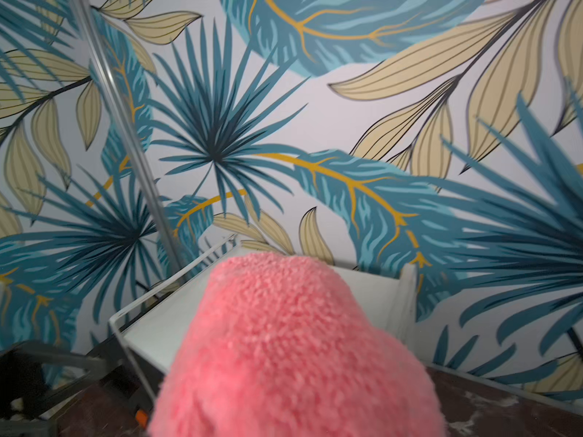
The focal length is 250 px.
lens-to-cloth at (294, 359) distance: 2 inches
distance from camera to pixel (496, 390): 19 inches
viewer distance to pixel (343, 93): 18 inches
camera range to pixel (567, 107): 13 inches
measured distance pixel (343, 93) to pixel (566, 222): 16 inches
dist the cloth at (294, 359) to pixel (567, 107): 19 inches
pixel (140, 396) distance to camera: 21 inches
